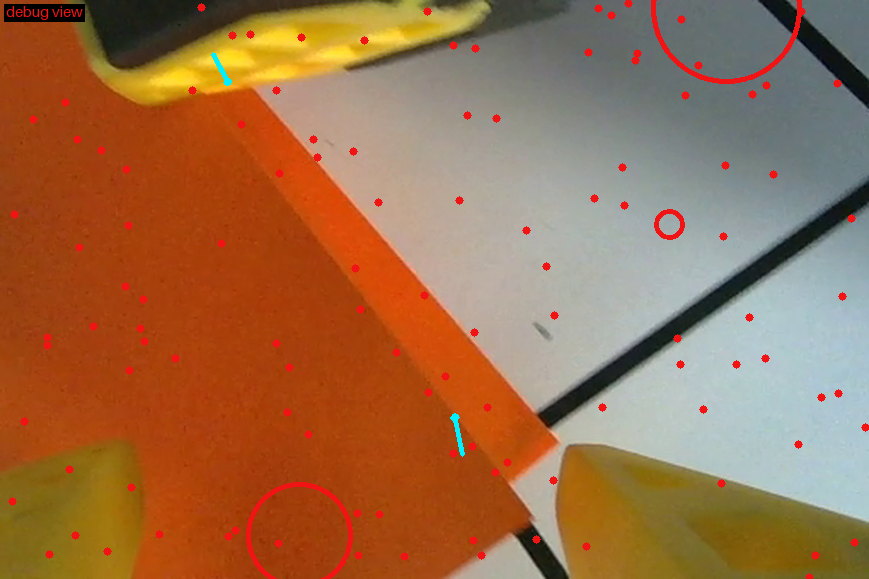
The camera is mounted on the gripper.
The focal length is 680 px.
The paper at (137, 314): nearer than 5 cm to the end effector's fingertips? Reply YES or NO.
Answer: NO
